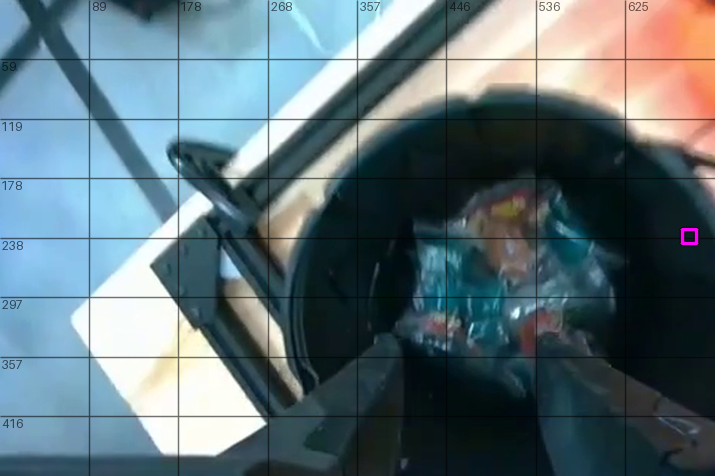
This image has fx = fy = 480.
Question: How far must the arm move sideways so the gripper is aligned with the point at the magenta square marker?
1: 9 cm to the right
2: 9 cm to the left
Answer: 1: 9 cm to the right

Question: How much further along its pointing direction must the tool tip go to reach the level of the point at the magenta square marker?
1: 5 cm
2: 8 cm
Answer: 2: 8 cm

